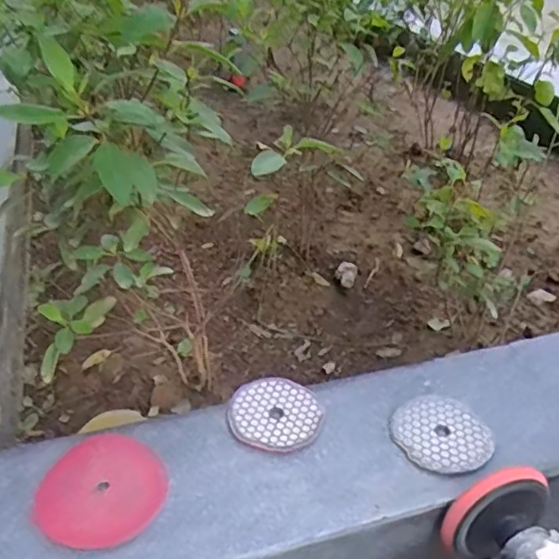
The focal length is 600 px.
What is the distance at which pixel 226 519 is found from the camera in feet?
1.488

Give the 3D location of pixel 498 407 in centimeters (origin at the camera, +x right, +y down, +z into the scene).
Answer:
(20.0, 11.7, 54.7)

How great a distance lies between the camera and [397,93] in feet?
4.786

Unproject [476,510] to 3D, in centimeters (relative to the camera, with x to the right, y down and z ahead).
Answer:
(15.0, 17.7, 45.8)

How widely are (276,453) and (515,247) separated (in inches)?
24.10

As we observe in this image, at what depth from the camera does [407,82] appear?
1.463m

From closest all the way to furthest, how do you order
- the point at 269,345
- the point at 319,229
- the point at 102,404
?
the point at 102,404
the point at 269,345
the point at 319,229

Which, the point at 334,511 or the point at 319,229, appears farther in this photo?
the point at 319,229

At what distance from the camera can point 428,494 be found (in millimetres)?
471

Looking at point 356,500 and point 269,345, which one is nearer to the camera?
point 356,500

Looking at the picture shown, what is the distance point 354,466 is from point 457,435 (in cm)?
9.8

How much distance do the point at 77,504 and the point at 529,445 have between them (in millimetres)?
370

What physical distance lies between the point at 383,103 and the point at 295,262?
756mm

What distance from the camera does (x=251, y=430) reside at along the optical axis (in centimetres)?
51.7

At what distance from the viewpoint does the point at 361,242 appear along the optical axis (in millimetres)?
946

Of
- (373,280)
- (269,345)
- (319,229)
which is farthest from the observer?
(319,229)

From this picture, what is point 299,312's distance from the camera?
814mm

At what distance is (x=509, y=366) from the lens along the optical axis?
59.8cm

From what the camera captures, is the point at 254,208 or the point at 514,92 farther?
the point at 254,208

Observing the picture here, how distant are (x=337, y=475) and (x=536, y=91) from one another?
629 millimetres

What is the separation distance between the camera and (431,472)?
1.597ft

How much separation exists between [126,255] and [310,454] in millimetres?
223

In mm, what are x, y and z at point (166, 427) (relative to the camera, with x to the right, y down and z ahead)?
(-100, 130, 526)
